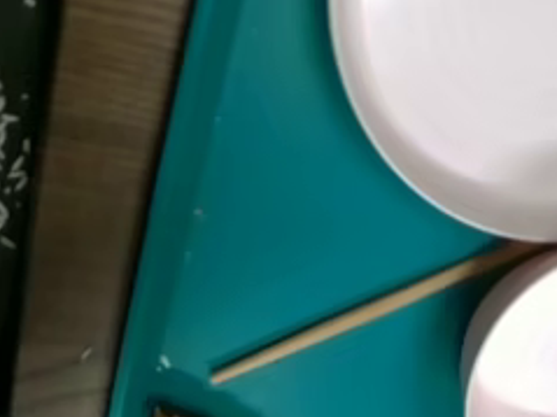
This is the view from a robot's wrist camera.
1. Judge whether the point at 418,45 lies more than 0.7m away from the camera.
Nope.
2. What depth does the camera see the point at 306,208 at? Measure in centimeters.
29.7cm or so.
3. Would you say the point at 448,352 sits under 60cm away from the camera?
Yep.
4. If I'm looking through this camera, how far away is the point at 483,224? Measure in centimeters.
29.7cm, roughly.
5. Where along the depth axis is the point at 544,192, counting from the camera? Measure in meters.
Its depth is about 0.305m.
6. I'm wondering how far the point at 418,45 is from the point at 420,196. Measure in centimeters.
6.0cm or so.
